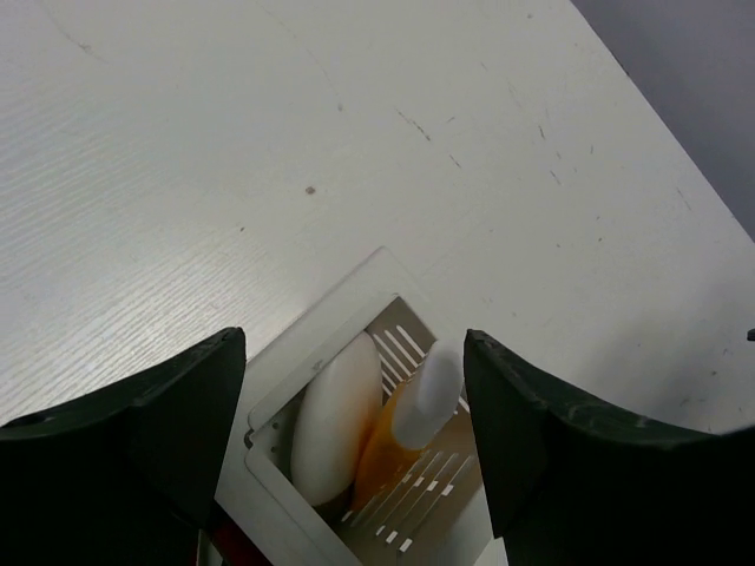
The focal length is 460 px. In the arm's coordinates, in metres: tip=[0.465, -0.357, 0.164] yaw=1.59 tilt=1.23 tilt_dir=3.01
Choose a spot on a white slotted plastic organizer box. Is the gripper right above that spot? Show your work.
White slotted plastic organizer box: pixel (433, 519)
Where the gripper would land: (337, 347)
Error right in the picture ~ 0.046 m
Error up in the picture ~ -0.060 m
Picture right, in the arm's axes = (cos(yaw), sin(yaw)) = (cos(1.59), sin(1.59)) = (-0.019, 1.000)
Picture up, in the arm's axes = (-sin(yaw), cos(yaw)) = (-1.000, -0.019)
Move = error right * picture right + error up * picture up = 0.046 * (-0.019, 1.000) + (-0.060) * (-1.000, -0.019) = (0.059, 0.047) m
New position = tip + move = (0.465, -0.357) + (0.059, 0.047) = (0.524, -0.310) m
Length of the move = sqrt(0.059**2 + 0.047**2) = 0.075 m
Lined up (within 0.02 m)? 0.075 >= 0.02, so no
